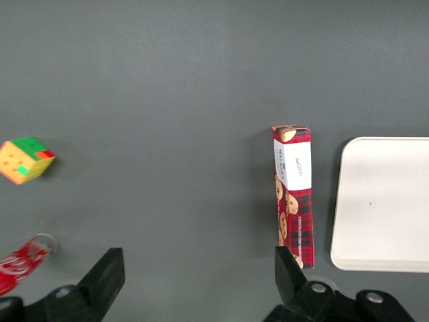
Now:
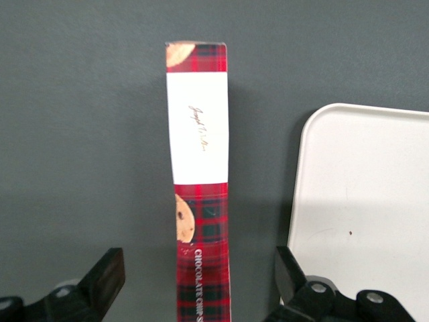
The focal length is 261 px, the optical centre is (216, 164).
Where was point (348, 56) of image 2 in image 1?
[367, 108]
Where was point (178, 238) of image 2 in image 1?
[290, 212]
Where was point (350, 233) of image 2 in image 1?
[370, 203]
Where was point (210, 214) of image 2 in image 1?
[304, 201]
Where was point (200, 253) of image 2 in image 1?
[300, 218]
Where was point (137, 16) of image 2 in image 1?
[250, 98]
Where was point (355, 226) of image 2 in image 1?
[373, 200]
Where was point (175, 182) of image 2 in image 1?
[288, 189]
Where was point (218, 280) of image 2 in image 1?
[308, 229]
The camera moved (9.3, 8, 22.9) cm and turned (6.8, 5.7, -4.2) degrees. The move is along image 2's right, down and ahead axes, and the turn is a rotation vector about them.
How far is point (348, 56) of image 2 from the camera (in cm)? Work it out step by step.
In image 1: (367, 108)
Lens distortion: small
With the camera's turn undone = (367, 108) rotated by (-6.8, -5.7, 4.2) degrees = (334, 151)
Parallax in y = 151 − 56 = 95 px
Pixels from centre = 151 − 164 = -13 px
Depth = (focal length × move down − pixels from centre × move ahead) / parallax = (261 × 8 − (-13) × 22.9) / 95 = (2088 − (-297.7)) / 95 = 2385.7 / 95 = 25.1 cm
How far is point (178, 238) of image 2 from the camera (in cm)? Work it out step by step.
In image 1: (290, 212)
Lens distortion: small
With the camera's turn undone = (290, 212) rotated by (-6.8, -5.7, 4.2) degrees = (260, 248)
Parallax in x = 260 − 178 = 82 px
Pixels from centre = 260 − 216 = 44 px
Depth = (focal length × move right − pixels from centre × move ahead) / parallax = (261 × 9.3 − 44 × 22.9) / 82 = (2427.3 − 1007.6) / 82 = 1419.7 / 82 = 17.3 cm
